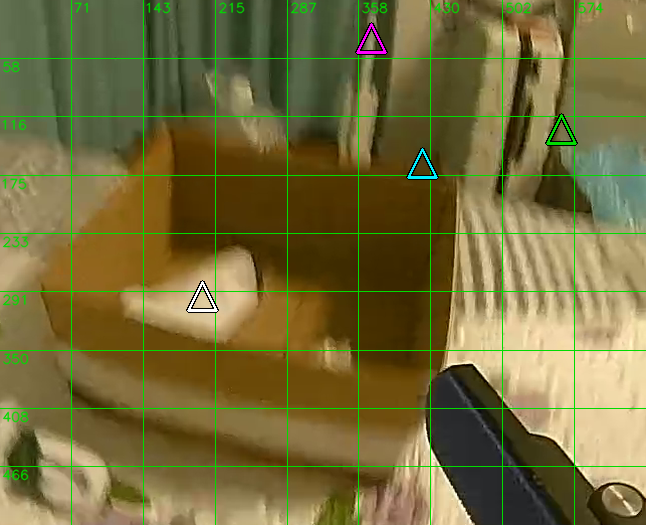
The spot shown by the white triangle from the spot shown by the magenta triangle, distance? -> 1.90 meters
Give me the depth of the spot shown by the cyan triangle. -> 2.34 meters
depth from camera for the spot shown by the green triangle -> 1.82 meters
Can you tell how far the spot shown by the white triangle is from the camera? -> 0.41 meters
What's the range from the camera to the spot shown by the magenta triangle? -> 2.11 meters
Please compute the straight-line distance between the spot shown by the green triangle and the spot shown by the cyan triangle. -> 0.64 meters
